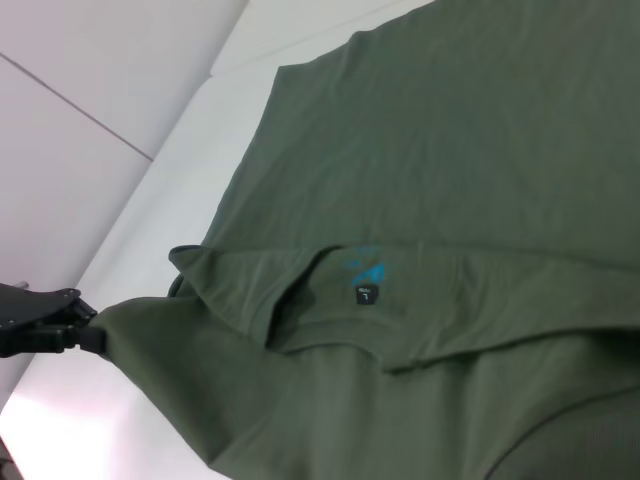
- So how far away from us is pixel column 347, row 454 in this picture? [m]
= 0.342
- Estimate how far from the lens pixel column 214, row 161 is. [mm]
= 747
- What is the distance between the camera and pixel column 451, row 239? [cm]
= 37.3
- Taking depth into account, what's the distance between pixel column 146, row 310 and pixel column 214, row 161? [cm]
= 29.8
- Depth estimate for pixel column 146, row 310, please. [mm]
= 493
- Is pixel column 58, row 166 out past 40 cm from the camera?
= Yes.
